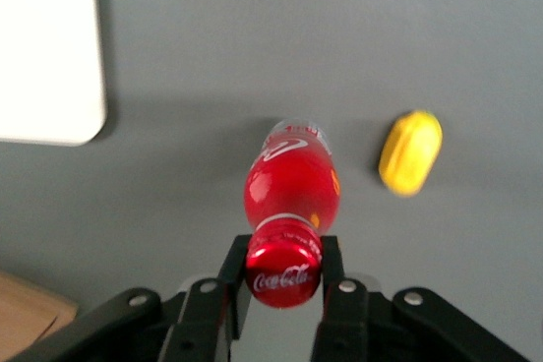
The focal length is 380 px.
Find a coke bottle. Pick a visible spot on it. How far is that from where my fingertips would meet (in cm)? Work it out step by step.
Where the fingertips would meet: pixel (281, 257), depth ≈ 15.5 cm
Coke bottle: pixel (291, 188), depth ≈ 17.2 cm
Ahead = object depth − fingertip depth = 17.2 − 15.5 = 1.7 cm
Right of the fingertips ≈ 0.3 cm
Down from the fingertips ≈ -2.6 cm
Total distance = √(ahead² + right² + down²) = √(1.7² + 0.3² + (-2.6)²) = 3.1 cm
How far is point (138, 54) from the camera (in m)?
0.37
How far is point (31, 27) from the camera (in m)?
0.36
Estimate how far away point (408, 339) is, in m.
0.09
